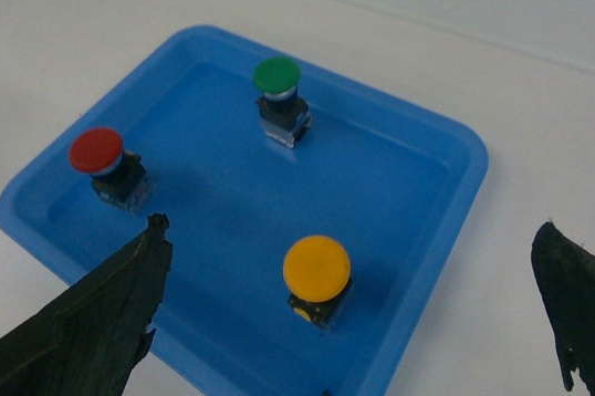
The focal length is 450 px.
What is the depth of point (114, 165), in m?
0.32
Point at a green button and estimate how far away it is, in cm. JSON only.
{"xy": [279, 74], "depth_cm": 34.2}
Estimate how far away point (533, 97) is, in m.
0.41
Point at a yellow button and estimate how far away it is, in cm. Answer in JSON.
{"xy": [317, 270], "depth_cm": 24.9}
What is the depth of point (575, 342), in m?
0.09
